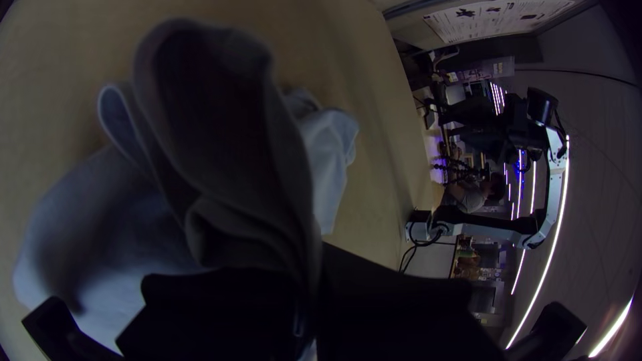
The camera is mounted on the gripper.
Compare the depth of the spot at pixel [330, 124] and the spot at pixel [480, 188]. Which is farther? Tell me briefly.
The spot at pixel [480, 188].
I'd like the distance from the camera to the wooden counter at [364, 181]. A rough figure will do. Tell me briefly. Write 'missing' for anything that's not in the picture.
Depth: 43 centimeters.
